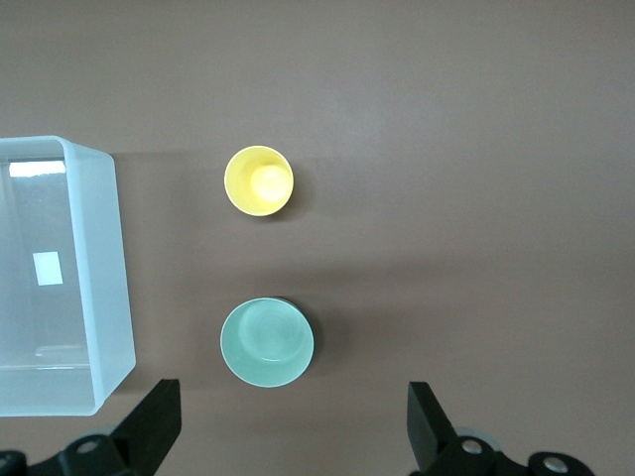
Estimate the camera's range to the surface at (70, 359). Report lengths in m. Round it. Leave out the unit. 0.55
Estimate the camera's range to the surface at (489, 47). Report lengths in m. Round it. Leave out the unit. 0.47
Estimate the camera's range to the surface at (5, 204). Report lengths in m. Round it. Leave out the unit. 0.52
